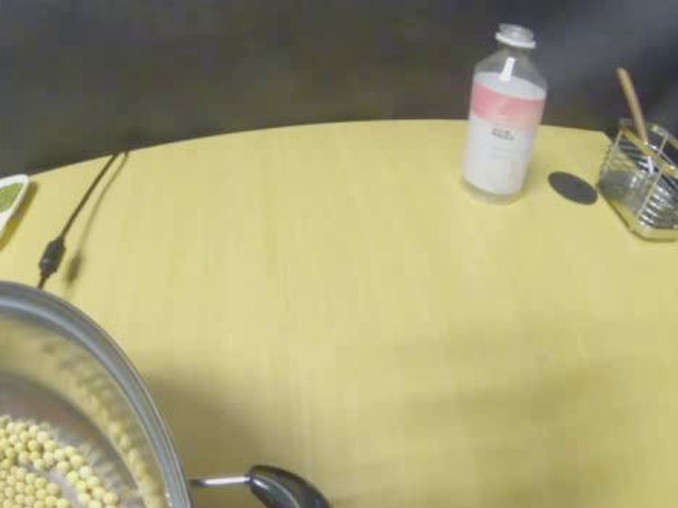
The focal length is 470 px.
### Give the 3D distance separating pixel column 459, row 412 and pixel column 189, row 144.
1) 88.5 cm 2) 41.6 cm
2

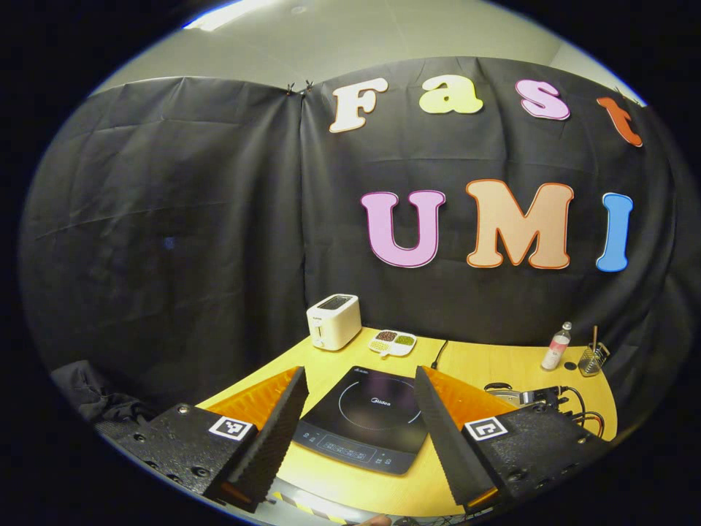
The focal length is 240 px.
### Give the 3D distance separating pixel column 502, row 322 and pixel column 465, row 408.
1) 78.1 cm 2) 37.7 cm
1

